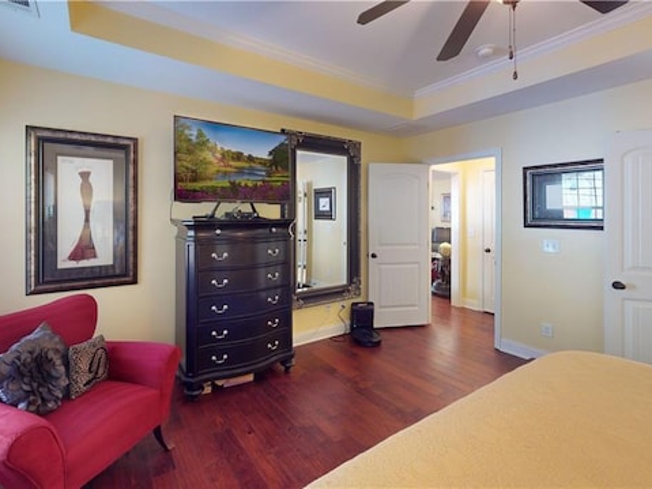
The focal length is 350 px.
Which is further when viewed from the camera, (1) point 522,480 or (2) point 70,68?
(2) point 70,68

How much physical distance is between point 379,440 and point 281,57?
2880mm

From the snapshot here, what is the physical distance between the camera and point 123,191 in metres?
2.61

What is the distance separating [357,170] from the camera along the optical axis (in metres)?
4.27

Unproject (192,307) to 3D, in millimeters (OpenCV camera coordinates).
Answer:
(-1007, 467, 2511)

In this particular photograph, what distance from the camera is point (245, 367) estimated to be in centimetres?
274

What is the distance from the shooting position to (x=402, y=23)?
2460 mm

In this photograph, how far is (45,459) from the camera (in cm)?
120

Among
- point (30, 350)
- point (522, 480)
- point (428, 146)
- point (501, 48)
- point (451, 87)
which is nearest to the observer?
point (522, 480)

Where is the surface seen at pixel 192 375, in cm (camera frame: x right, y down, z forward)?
(-100, 97, 250)

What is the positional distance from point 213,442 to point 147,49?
8.35 feet

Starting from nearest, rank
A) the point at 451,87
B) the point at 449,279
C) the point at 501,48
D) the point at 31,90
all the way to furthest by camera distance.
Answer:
the point at 31,90
the point at 501,48
the point at 451,87
the point at 449,279

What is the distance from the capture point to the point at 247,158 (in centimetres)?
299

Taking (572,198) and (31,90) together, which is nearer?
(31,90)

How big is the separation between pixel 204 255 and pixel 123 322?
0.92 meters

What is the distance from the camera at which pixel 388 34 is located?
2.60 m

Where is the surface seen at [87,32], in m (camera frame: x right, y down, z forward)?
(-1.44, -1.28, 1.95)

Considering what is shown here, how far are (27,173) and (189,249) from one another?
122 cm

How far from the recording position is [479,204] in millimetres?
5668

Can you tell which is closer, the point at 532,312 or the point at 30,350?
the point at 30,350

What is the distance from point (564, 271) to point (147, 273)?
375 centimetres

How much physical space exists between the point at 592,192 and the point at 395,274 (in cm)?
206

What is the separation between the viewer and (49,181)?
2291 millimetres
